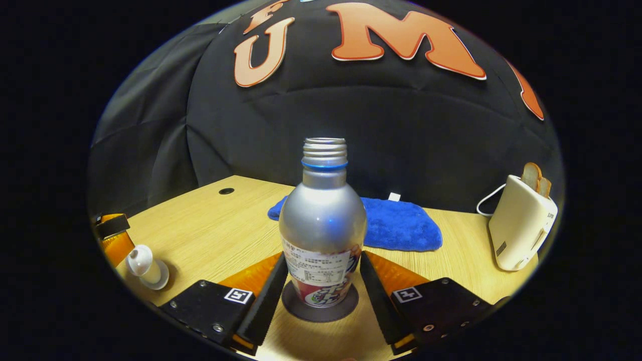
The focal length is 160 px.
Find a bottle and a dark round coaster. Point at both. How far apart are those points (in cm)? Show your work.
Bottle: at (322, 218), depth ≈ 8.1 cm
Dark round coaster: at (351, 301), depth ≈ 13.1 cm
Difference in the image plane ≈ 13.1 cm
Depth difference = 13.1 - 8.1 = 5.0 cm
Total distance = √(difference in the image plane² + depth difference²) = √(13.1² + 5.0²) = 14.0 cm
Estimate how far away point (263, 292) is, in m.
0.078
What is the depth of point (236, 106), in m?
0.424
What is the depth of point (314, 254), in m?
0.083
